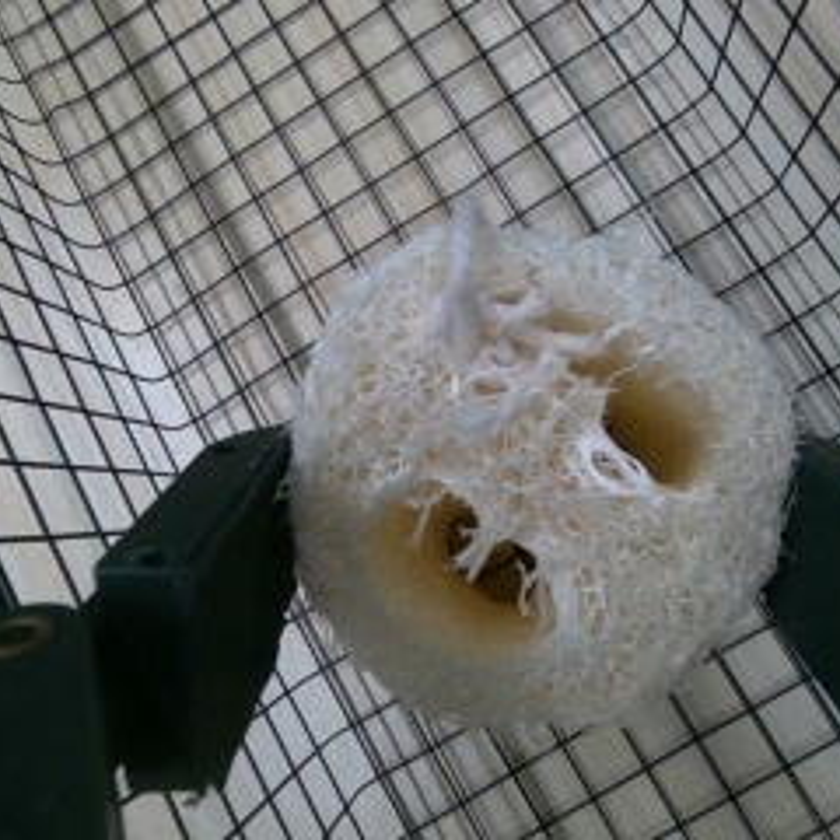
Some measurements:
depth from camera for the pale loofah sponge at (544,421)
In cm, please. 7.6
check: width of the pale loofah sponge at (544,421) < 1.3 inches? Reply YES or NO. NO
